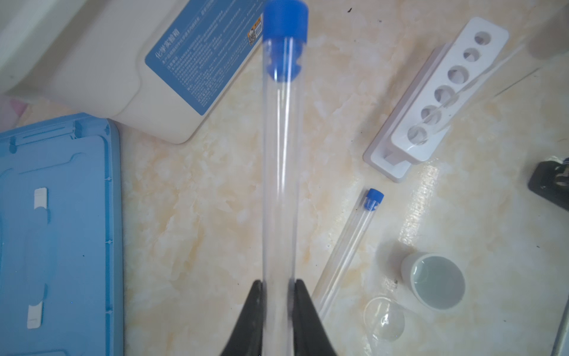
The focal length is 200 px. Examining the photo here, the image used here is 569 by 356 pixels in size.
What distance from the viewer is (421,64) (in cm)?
23.6

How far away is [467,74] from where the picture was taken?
0.180m

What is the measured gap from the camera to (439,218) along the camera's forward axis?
8.28 inches

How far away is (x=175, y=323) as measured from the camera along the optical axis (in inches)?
9.10

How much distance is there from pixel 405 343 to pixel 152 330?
277mm

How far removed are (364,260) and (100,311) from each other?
314 millimetres

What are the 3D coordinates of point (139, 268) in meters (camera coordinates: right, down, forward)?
(-0.170, 0.105, 0.247)

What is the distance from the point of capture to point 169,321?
9.15 inches

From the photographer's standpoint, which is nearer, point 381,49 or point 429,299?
point 429,299

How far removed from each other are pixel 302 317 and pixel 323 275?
163 millimetres

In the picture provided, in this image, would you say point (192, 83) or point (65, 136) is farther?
point (65, 136)

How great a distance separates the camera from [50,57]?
4.16 inches

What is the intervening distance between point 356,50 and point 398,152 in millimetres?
143

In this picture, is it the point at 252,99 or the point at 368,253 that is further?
the point at 252,99

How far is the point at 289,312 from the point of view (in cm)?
8.6

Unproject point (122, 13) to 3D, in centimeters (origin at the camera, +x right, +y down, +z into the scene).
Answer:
(-9.4, -9.4, 12.1)

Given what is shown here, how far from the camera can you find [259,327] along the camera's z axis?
0.223 ft

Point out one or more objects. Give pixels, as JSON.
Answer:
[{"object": "blue-capped tube", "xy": [279, 160]}]
